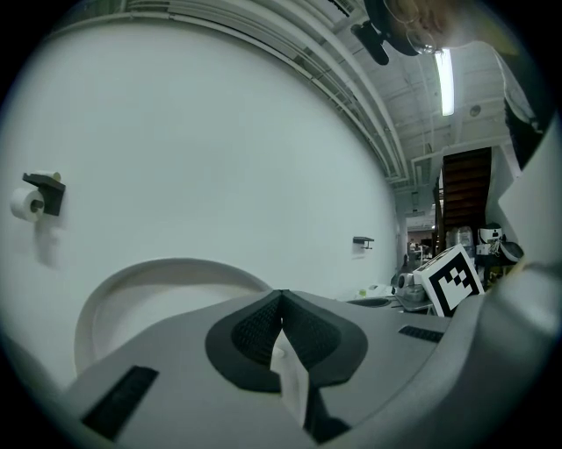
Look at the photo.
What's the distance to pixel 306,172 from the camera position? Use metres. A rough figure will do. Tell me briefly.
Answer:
0.71 m.
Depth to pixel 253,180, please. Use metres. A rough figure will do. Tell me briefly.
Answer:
About 0.51 m.
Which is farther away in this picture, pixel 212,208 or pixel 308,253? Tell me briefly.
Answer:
The more distant is pixel 308,253.
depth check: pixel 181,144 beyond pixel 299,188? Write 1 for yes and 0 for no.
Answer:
0
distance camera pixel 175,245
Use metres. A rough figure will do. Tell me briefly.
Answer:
Looks like 0.33 m.
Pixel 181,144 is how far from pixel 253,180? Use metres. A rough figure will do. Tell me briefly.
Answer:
About 0.30 m, straight-line.
